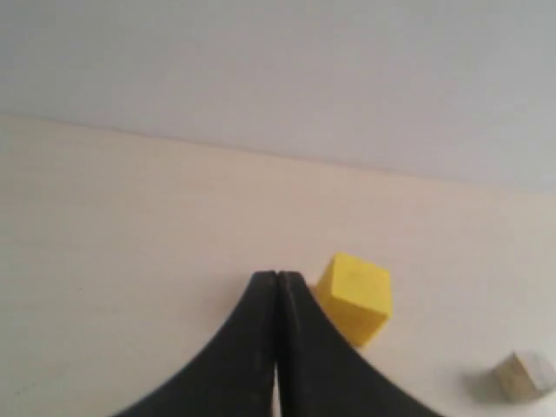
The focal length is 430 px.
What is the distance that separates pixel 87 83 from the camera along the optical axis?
0.541m

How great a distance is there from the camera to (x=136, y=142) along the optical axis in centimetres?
58.2

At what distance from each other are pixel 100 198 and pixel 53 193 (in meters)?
0.047

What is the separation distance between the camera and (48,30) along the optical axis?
49.2 cm

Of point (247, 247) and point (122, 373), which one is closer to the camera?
point (122, 373)

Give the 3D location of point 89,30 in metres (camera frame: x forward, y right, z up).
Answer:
(0.499, -0.216, 0.183)

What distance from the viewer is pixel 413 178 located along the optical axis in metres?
0.729

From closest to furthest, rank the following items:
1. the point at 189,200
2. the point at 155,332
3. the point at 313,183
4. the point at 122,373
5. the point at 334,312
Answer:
the point at 122,373 < the point at 155,332 < the point at 334,312 < the point at 189,200 < the point at 313,183

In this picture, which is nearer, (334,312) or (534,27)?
(334,312)

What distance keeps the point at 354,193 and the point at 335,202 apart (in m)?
0.046

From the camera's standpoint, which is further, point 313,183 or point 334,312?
point 313,183

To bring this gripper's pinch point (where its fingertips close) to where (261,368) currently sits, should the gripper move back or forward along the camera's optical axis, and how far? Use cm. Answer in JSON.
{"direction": "back", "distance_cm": 4.8}

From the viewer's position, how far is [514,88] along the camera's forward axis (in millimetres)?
647

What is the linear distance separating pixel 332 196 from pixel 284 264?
0.166 m

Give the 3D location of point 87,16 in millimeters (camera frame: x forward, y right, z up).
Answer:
(487, -213, 195)

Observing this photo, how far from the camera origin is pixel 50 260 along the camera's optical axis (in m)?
0.409

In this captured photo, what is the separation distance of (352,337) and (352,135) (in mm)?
330

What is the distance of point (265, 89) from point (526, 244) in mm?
469

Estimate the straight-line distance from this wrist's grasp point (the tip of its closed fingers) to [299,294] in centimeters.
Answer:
2.0

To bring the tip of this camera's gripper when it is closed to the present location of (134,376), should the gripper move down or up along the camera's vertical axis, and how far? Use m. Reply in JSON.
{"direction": "down", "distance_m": 0.120}

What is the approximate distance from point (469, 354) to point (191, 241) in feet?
1.078

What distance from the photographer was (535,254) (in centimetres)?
65.7

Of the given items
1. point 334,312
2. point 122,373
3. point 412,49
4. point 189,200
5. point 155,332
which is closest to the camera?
point 122,373

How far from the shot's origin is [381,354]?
0.437m

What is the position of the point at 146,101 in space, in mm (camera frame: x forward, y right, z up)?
(569, -172, 116)

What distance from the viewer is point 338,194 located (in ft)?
2.062

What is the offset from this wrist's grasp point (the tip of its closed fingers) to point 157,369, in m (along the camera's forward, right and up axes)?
(0.240, -0.101, -0.119)
